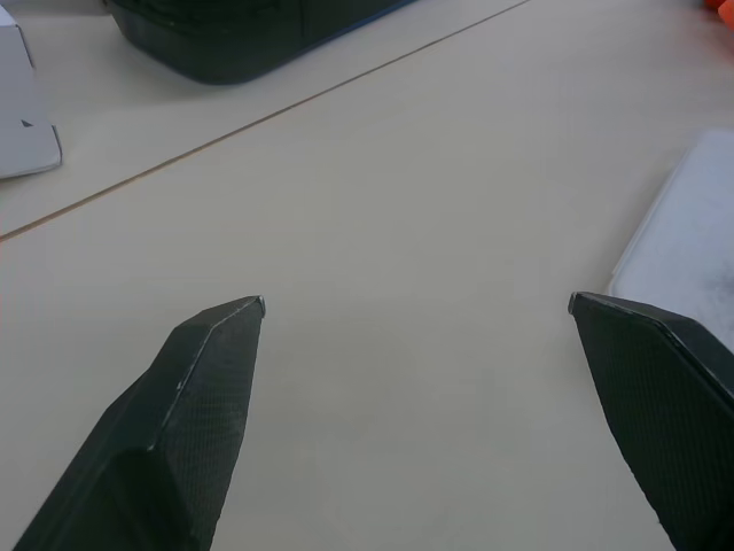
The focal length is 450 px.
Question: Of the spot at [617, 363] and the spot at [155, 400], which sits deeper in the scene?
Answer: The spot at [617, 363]

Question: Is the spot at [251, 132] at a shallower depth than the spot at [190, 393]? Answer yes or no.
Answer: No

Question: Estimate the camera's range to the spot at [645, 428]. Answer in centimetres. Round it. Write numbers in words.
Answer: Seven centimetres

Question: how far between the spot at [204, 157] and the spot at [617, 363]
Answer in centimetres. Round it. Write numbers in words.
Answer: Twenty-three centimetres

